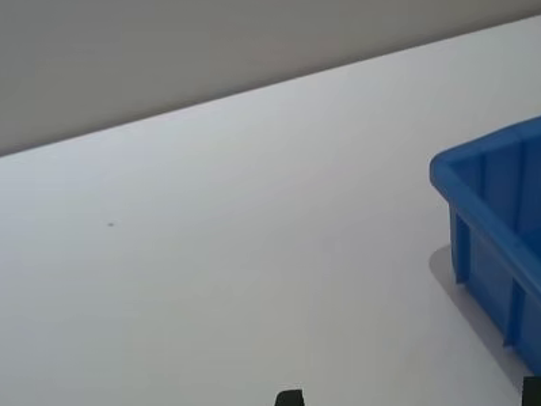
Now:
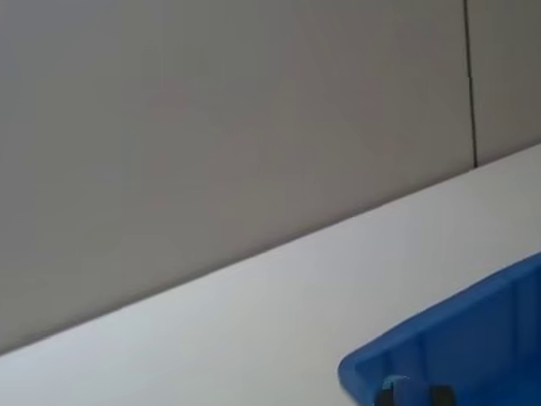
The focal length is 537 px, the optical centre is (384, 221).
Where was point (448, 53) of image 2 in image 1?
out of view
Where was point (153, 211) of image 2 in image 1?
[233, 2]
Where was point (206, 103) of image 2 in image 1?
out of view
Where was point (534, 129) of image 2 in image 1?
out of view
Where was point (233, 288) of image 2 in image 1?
[311, 98]
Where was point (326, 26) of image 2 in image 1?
out of view
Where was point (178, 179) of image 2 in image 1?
out of view
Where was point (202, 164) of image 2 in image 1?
out of view
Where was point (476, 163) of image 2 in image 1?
out of view
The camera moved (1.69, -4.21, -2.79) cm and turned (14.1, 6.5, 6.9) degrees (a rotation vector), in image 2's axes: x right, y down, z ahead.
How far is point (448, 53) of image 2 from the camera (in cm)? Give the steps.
Match in image 1: out of view, so can't triangulate
Estimated depth ≈ 58.9 cm
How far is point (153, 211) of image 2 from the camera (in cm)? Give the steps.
Match in image 1: (233, 2)
Lens distortion: small
Without the rotation = (233, 2) rotated by (-14.1, -6.5, -6.9) degrees = (159, 161)
Shift in y = 161 - 211 = -50 px
Pixels from centre = 161 - 221 = -60 px
Depth = (focal length × move down - pixels from centre × move ahead) / shift = (537 × (-4.21) - (-60) × (-2.79)) / (-50) = (-2260.77 - 167.4) / (-50) = -2428.17 / (-50) = 48.6 cm
